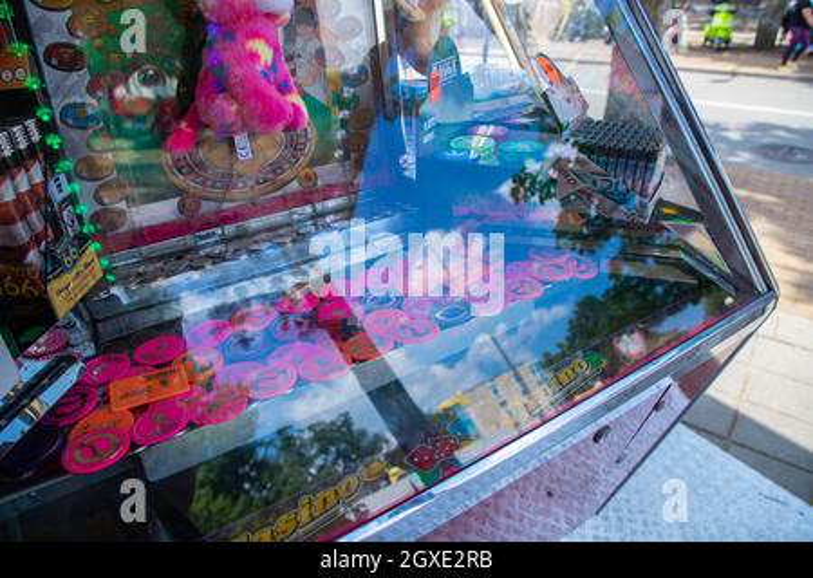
<question>What distance is the pink token @ (x=94, y=450) from the camera at in cm? Round it.</question>
<answer>46</answer>
<question>Which is at less depth: point (x=271, y=167) or point (x=452, y=383)?</question>
<answer>point (x=452, y=383)</answer>
<question>Find the depth of point (x=600, y=320). (Unit: cm) Round it.</question>
<answer>59</answer>
<question>Give the depth of point (x=65, y=354) relative to the camera. (Unit: cm) Round it.</question>
<answer>52</answer>
